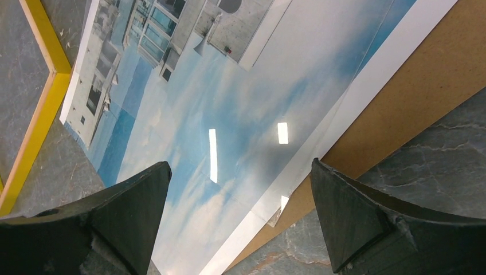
how far the brown backing board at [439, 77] from gripper fingers
In metres, please.
roughly 0.112 m
